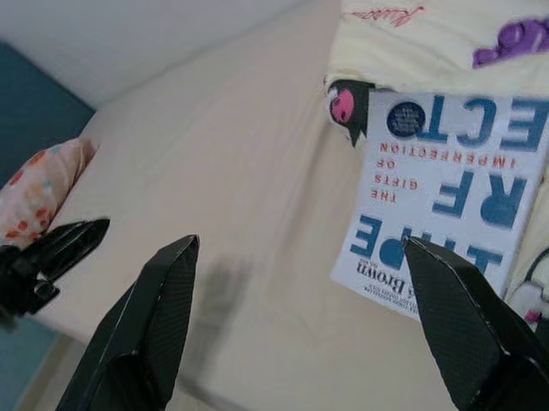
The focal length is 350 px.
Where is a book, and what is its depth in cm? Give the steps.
Location: (455, 164)
Edges: (360, 182), (526, 218)
Span in pixels = sqrt((526 - 360)^2 + (218 - 182)^2) = 170 px
Physical span: about 11.9 cm
Depth = focal length * physical span / span in pixels = 350 * 11.9 / 170 = 24.5 cm
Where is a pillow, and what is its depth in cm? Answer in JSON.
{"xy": [35, 193], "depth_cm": 109.7}
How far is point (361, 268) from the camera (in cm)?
28.0
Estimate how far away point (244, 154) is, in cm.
60.8
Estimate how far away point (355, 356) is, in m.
0.296
